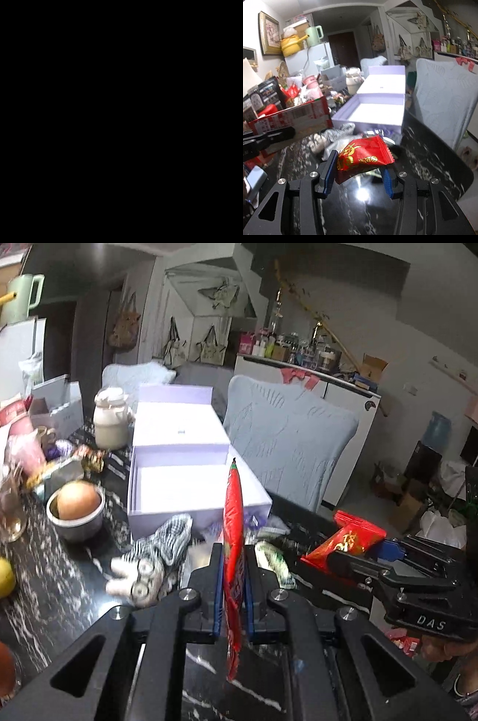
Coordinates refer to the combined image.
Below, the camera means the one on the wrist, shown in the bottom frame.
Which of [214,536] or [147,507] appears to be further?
[147,507]

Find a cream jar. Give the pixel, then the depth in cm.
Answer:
(109, 423), 47.2 cm

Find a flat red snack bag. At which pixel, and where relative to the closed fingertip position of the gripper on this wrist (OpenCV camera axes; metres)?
[234, 522], offset (0.003, -0.022, -0.026)

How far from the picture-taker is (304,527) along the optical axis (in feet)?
1.352

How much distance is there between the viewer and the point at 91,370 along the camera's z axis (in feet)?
8.235

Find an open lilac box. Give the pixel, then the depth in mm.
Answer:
[188, 482], 457 mm

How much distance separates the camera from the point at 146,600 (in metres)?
0.194

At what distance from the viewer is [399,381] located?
187.0cm

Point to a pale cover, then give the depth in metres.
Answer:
(287, 441), 0.700 metres

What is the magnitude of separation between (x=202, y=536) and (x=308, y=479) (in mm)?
446

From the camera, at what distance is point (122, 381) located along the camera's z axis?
0.748 m

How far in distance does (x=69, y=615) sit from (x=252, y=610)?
0.856 feet

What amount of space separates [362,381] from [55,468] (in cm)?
168.1

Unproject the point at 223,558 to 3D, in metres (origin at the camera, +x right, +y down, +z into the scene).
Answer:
(-0.007, 0.035, 0.100)

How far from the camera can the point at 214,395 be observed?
221.7cm

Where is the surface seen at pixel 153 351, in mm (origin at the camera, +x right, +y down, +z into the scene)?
(-780, -1225, 1741)

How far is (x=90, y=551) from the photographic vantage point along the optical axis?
0.879ft

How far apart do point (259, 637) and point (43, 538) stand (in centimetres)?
37.7

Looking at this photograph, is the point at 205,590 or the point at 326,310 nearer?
the point at 205,590

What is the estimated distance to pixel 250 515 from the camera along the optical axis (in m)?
0.349

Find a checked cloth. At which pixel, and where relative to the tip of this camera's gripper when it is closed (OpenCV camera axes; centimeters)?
(151,563), offset (-8.9, 4.7, 9.1)

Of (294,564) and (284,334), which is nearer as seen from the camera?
(294,564)
